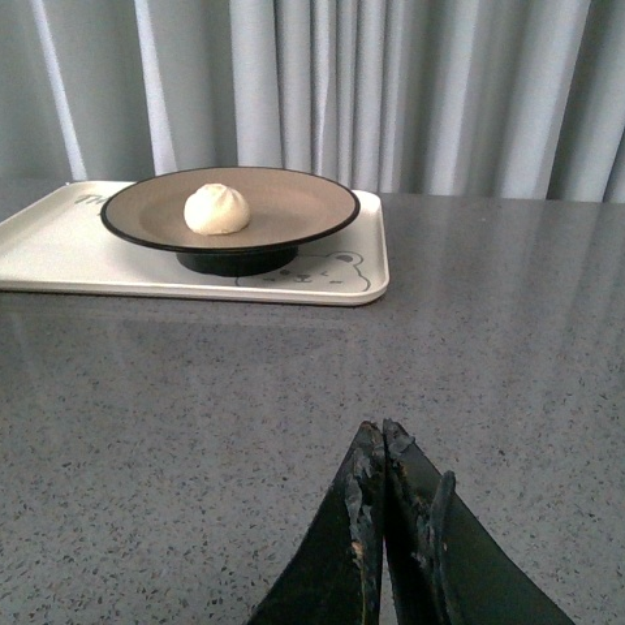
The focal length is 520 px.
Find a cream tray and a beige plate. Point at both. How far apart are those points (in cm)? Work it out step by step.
Cream tray: at (52, 248), depth ≈ 50.0 cm
Beige plate: at (297, 207), depth ≈ 52.1 cm
Gap across the image ≈ 24.1 cm
Depth gap = 52.1 − 50.0 = 2.1 cm
Distance = √(gap across the image² + depth gap²) = √(24.1² + 2.1²) = 24.2 cm
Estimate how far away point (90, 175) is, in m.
0.689
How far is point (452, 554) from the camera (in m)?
0.065
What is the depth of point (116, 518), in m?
0.234
